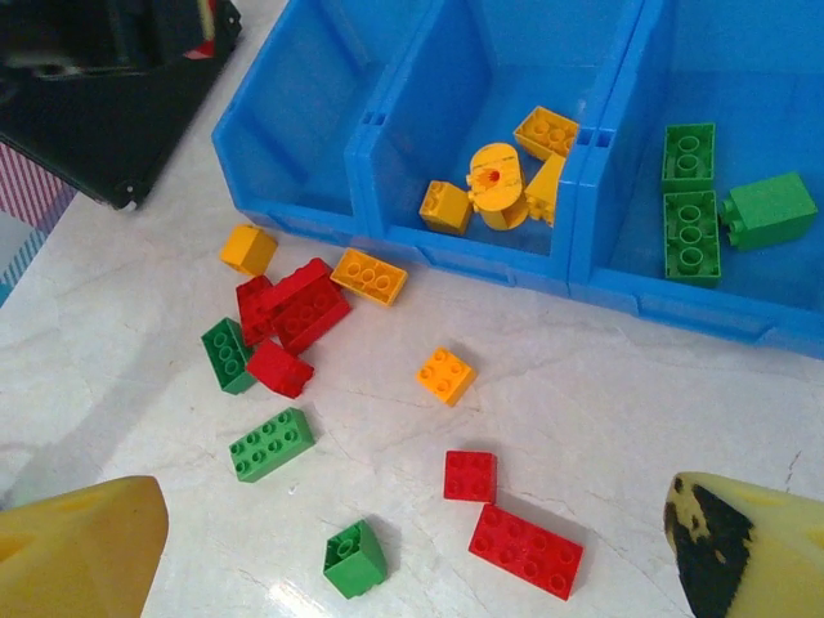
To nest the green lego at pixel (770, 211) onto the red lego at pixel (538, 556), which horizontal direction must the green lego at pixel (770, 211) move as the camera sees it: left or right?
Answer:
left
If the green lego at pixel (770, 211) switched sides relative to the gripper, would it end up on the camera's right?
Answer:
no
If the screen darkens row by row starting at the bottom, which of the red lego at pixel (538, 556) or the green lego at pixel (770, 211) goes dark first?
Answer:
the red lego
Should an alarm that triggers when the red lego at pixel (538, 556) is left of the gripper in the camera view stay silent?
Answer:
yes
